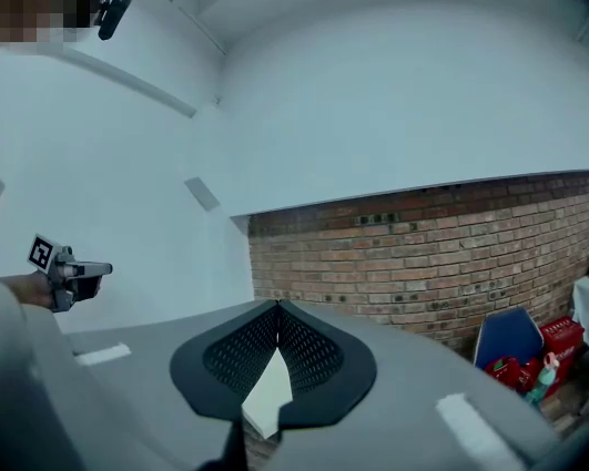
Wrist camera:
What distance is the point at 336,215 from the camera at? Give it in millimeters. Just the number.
869
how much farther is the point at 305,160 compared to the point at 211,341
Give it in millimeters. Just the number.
700
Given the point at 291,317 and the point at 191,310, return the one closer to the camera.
point at 291,317
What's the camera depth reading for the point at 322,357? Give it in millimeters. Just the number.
70
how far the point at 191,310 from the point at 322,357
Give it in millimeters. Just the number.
1033
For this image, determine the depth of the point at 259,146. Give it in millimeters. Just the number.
856
